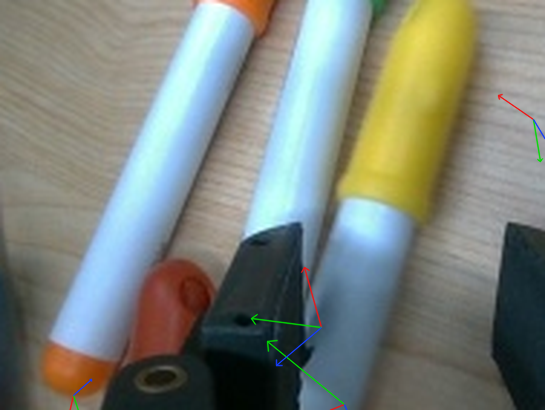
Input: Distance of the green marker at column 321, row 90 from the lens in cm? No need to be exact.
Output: around 13 centimetres
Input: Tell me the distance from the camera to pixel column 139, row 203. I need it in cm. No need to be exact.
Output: around 14 centimetres
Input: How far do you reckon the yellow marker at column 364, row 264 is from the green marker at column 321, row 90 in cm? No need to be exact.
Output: around 4 centimetres
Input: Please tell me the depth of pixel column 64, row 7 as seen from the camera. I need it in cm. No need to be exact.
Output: around 19 centimetres
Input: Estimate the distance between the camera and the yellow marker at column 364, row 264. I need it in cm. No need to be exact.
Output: around 11 centimetres
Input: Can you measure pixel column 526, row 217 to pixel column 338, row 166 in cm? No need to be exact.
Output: around 4 centimetres
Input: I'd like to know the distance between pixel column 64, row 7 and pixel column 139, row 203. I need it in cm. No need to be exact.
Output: around 8 centimetres
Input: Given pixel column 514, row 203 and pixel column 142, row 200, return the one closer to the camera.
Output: pixel column 514, row 203
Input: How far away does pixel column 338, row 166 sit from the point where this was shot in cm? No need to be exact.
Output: around 13 centimetres
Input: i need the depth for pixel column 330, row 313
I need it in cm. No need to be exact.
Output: around 11 centimetres
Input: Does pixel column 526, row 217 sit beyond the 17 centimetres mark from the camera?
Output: no
